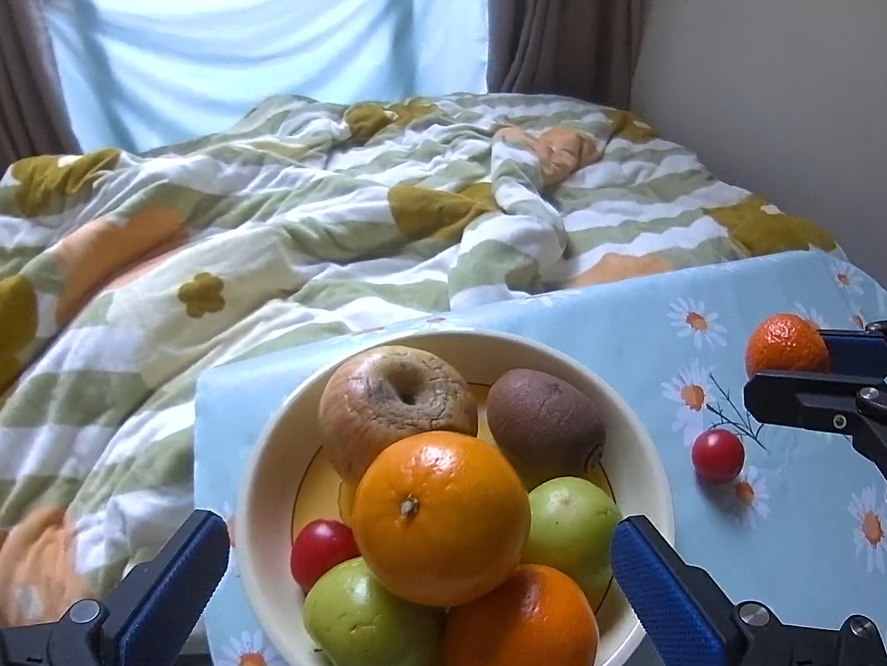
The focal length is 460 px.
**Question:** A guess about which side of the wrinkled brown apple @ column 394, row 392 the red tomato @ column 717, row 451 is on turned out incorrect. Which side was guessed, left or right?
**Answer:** left

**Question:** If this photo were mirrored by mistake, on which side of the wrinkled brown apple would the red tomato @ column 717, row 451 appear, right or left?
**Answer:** left

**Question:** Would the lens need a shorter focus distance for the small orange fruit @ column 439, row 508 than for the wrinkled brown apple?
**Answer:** yes

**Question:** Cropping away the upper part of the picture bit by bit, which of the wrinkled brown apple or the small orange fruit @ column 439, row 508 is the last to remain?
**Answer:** the small orange fruit

